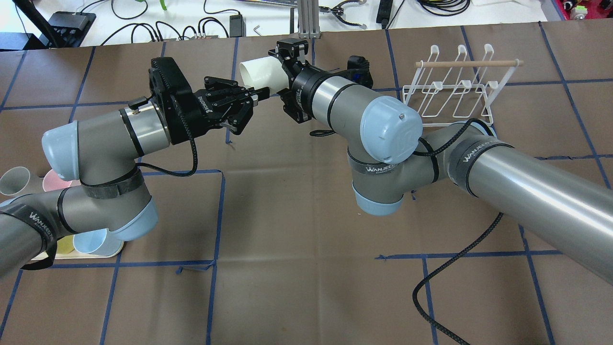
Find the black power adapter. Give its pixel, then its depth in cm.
(237, 26), 119.8 cm
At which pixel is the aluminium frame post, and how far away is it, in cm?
(309, 28), 103.6 cm
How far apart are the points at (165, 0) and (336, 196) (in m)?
1.052
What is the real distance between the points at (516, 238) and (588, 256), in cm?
54.8
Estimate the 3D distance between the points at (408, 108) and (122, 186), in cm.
41.3
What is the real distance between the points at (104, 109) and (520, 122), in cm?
118.8
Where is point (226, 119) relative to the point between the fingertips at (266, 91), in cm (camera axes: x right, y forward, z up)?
-6.1, -4.4, -5.6
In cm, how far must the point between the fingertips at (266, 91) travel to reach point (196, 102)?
13.3
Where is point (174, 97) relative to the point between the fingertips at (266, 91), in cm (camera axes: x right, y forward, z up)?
-10.4, -14.8, -4.3
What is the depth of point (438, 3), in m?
1.210
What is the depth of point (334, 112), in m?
0.453
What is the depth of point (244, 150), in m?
0.918
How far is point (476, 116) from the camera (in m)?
0.913
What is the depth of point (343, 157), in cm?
89.3
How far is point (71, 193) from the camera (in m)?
0.504
